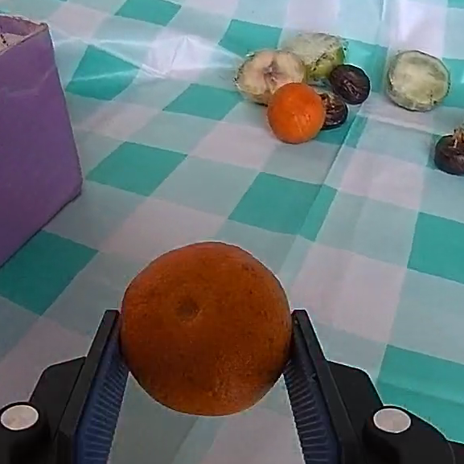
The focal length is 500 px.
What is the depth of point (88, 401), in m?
0.082
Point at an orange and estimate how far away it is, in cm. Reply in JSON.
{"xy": [203, 314], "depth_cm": 10.1}
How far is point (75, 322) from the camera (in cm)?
24.9
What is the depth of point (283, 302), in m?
0.109
